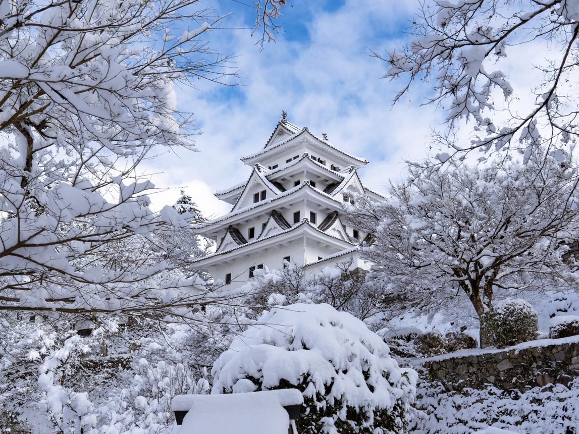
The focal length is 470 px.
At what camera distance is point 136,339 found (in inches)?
676

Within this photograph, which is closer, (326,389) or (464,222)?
(326,389)

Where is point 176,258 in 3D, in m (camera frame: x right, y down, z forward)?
(-1.03, 0.38, 4.27)

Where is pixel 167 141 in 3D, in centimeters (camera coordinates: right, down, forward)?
(-111, -69, 429)

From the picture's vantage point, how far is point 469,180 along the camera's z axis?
40.5ft

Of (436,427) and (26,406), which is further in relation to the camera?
(26,406)

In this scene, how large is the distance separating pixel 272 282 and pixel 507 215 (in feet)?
25.8

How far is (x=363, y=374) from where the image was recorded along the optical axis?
5982 millimetres

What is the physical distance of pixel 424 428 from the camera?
35.9 ft

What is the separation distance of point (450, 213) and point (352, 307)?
15.7ft

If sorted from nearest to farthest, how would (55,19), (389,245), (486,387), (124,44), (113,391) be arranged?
(55,19)
(124,44)
(486,387)
(389,245)
(113,391)

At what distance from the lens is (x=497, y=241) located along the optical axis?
11.3m

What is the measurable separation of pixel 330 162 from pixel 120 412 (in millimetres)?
23119

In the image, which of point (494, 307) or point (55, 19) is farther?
point (494, 307)

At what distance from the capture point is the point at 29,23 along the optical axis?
3.03m

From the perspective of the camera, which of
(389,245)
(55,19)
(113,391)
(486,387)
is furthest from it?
(113,391)

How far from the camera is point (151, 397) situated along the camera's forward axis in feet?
37.6

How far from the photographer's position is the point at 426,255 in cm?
1173

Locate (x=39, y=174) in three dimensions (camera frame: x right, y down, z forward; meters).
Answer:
(-1.93, -0.32, 3.60)

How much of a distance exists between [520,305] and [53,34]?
10440 millimetres

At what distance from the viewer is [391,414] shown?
596 cm

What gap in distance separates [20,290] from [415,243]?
944cm

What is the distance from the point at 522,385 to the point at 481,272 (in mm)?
2795
